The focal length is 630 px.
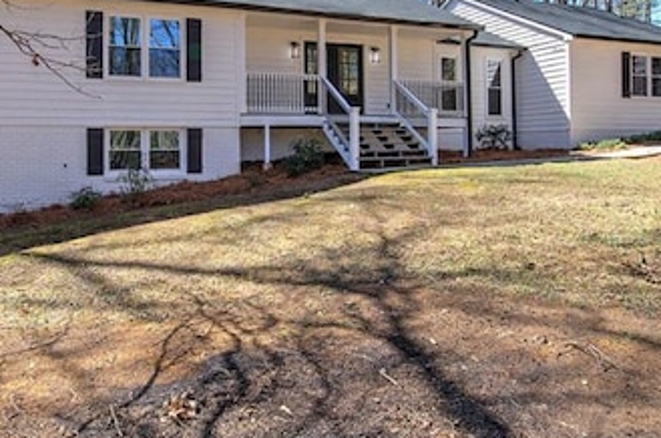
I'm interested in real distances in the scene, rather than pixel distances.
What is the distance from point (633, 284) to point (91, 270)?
5038mm

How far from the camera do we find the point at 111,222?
9102mm

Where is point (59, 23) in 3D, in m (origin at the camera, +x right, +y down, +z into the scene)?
(-5.08, -3.65, 10.93)

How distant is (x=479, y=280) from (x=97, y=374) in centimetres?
311

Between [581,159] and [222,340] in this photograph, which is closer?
[222,340]

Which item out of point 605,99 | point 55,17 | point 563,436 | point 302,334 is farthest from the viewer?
point 605,99

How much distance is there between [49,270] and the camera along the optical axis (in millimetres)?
6627

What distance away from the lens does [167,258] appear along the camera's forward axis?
6690 mm

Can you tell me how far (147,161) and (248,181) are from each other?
2.08 m

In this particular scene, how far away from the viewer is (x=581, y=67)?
1824 cm

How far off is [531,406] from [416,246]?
125 inches

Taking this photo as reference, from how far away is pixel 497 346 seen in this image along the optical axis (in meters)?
4.21

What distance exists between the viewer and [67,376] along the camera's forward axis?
4.07 m

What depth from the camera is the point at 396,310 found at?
4901mm

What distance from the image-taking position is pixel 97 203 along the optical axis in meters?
10.8

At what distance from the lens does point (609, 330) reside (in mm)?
4430

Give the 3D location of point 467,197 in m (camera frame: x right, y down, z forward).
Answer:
(1.83, -0.32, 8.91)

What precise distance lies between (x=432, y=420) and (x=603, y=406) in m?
0.87

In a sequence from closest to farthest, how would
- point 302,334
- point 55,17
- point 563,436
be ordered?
1. point 563,436
2. point 302,334
3. point 55,17

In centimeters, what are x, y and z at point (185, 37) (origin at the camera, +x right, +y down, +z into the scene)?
(-294, -369, 1216)

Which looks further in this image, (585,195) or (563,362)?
(585,195)

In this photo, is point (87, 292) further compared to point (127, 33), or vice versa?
point (127, 33)

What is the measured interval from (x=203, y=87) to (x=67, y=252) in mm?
5955
